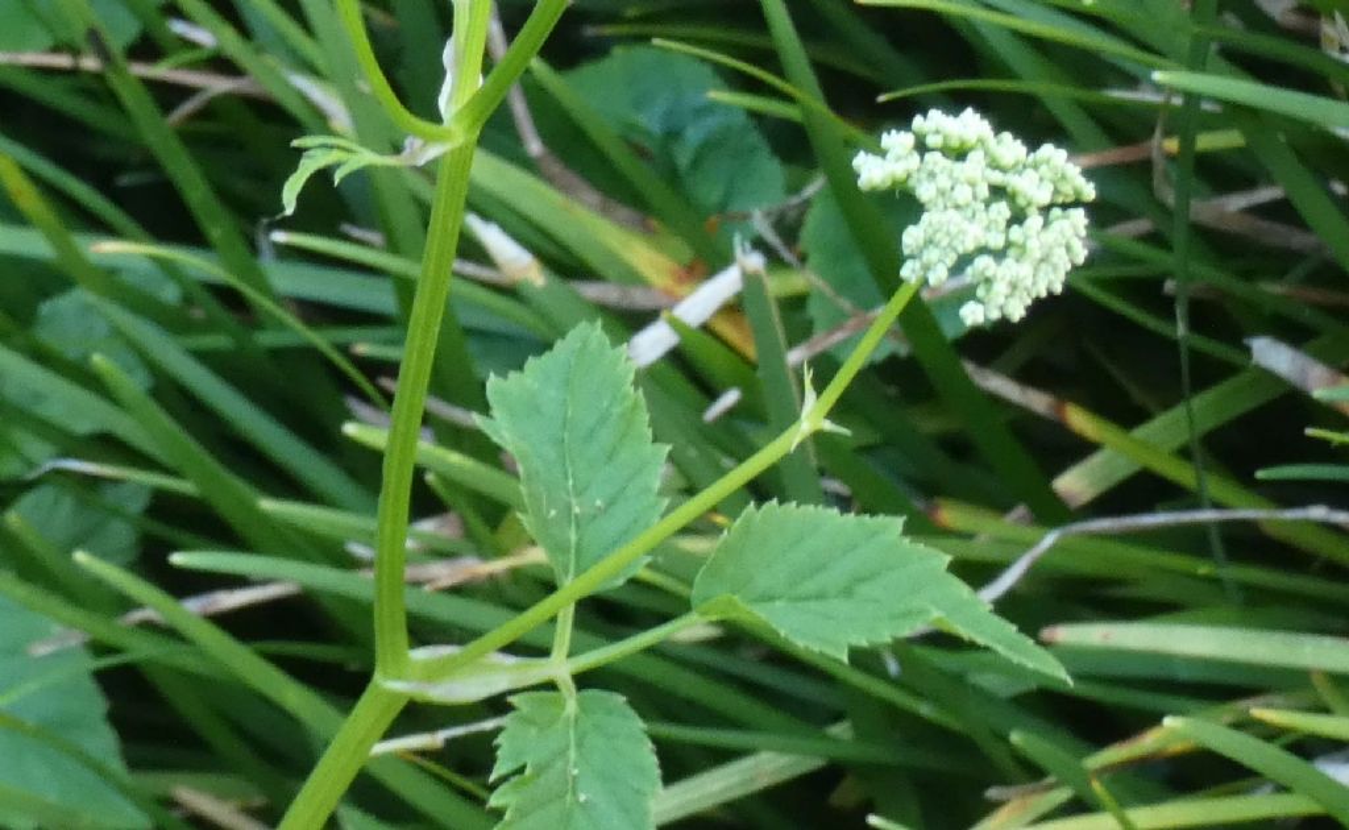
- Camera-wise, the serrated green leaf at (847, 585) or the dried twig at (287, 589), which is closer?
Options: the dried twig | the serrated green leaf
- the serrated green leaf
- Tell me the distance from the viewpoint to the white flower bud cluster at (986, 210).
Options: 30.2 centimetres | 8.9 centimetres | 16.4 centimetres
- 30.2 centimetres
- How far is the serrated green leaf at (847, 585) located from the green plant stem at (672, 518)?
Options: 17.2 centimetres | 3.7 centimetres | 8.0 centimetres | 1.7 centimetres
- 3.7 centimetres
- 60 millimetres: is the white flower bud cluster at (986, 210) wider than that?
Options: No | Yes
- No
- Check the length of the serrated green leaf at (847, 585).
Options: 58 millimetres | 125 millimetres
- 58 millimetres
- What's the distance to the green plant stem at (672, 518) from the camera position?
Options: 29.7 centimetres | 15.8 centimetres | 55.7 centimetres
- 29.7 centimetres
